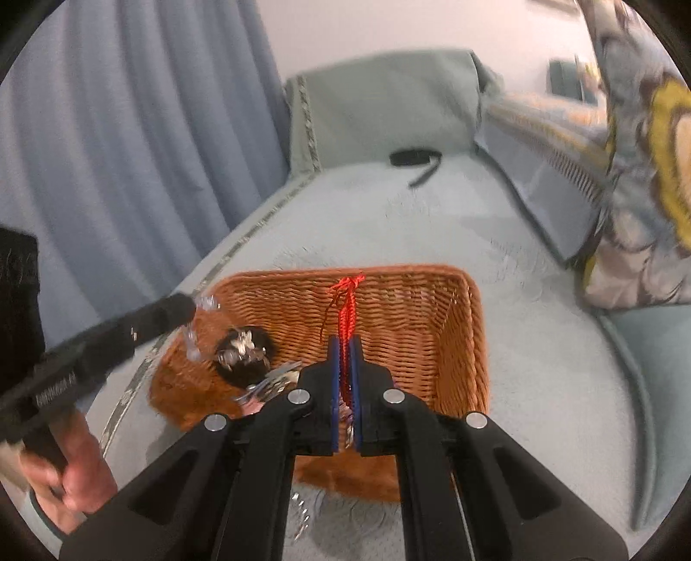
Depth to pixel column 131, row 250, please. Report lengths in cm.
46.8

Report the depth value at pixel column 263, row 201. Report lengths in cm.
92.7

Tell me the distance from the viewpoint to pixel column 293, row 103. Report lengths in cm.
91.1

